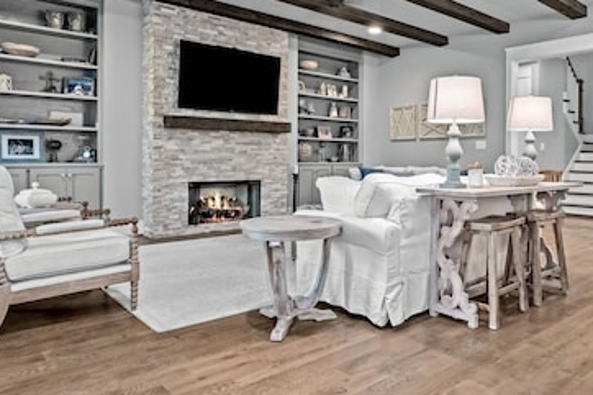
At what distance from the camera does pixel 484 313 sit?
2.99 meters

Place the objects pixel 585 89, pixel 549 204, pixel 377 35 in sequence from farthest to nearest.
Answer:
pixel 585 89, pixel 377 35, pixel 549 204

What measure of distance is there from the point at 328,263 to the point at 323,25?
5004 mm

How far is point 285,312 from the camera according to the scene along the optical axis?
285 centimetres

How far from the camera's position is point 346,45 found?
309 inches

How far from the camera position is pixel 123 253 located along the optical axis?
10.9 feet

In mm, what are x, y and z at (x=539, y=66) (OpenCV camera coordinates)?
(4391, -2358, 8114)

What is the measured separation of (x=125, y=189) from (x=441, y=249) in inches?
171

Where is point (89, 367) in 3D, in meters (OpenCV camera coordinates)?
(-0.93, 0.77, 2.53)

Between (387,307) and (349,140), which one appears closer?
(387,307)

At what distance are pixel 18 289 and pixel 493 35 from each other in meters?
6.40

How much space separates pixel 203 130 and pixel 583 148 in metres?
7.02

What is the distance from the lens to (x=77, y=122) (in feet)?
19.9

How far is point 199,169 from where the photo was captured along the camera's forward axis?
644 cm

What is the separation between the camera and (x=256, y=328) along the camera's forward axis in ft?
9.60

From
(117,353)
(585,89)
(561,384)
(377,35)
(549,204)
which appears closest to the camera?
(561,384)

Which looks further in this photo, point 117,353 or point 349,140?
point 349,140

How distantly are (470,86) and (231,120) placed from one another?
4.16 m

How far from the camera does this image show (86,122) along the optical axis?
6.15 meters

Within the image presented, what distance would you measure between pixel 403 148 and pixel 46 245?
240 inches

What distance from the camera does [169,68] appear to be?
19.9 feet

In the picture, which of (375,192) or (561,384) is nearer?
(561,384)

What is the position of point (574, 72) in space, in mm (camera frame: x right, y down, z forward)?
(5681, -2536, 9103)
